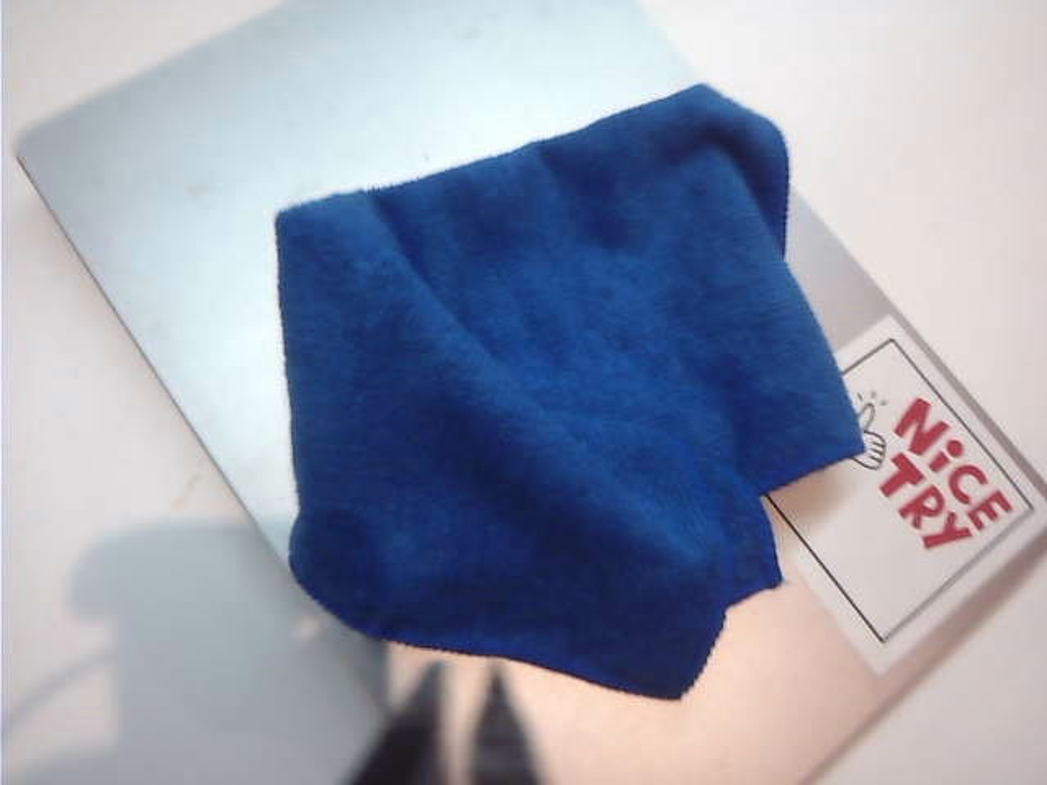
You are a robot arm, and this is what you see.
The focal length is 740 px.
The width of the rag is 17.1 centimetres.
The real-world distance between the rag at pixel (540, 426) and the laptop at pixel (246, 162) is approximately 15.6 centimetres.
Of the two, the laptop and the rag, the farther is the laptop.
